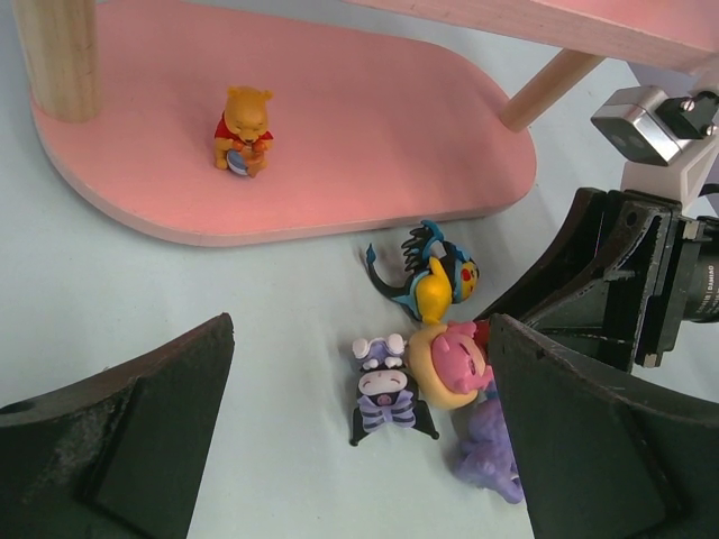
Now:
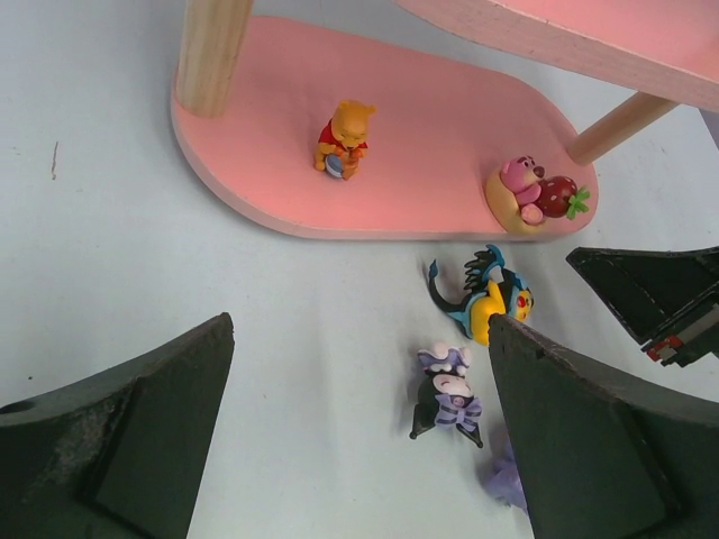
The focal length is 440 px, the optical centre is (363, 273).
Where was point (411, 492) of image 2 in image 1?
[379, 497]
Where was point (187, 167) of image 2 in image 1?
[67, 189]
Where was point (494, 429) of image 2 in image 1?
[454, 413]
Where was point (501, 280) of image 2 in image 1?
[443, 254]
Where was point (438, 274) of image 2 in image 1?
[377, 258]
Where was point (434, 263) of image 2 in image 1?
[370, 248]
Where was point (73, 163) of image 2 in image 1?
out of view
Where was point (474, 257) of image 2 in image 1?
[410, 236]
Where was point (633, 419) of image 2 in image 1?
on the gripper
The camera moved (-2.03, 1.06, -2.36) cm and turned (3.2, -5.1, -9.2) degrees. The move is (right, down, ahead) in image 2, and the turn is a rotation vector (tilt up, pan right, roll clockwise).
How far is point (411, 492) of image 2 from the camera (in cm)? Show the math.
Match in image 1: (379, 497)
Lens distortion: small
Without the rotation = (379, 497) rotated by (-3.2, 5.1, 9.2) degrees = (380, 533)
Disparity in y = 533 - 492 = 41 px
Pixels from centre = 533 - 273 = 260 px
Depth = (focal length × move down - pixels from centre × move ahead) / disparity = (440 × 1.06 - 260 × (-2.36)) / 41 = (466.4 - (-613.6)) / 41 = 1080 / 41 = 26.3 cm
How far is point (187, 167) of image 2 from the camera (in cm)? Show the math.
Match in image 1: (67, 189)
Lens distortion: small
Without the rotation = (67, 189) rotated by (-3.2, 5.1, 9.2) degrees = (137, 178)
Disparity in x = 137 - 187 = -50 px
Pixels from centre = 137 - 363 = -226 px
Depth = (focal length × move right - pixels from centre × move ahead) / disparity = (440 × (-2.03) - (-226) × (-2.36)) / (-50) = (-893.2 - 533.36) / (-50) = -1426.56 / (-50) = 28.5 cm
